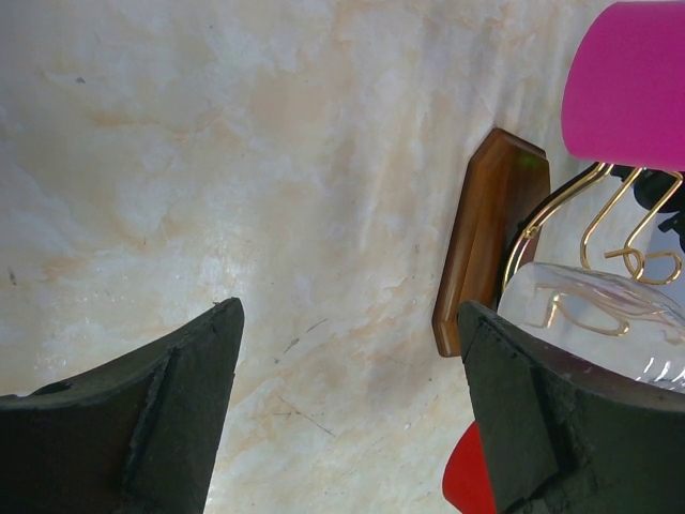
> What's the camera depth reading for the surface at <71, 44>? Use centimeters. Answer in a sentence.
That's 17.6 cm.
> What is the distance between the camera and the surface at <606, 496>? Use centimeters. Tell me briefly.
About 6.7 cm from the camera.
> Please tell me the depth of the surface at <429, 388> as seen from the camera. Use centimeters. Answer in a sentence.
That's 40.7 cm.
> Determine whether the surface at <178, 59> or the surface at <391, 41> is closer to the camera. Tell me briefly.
Should be the surface at <178, 59>.
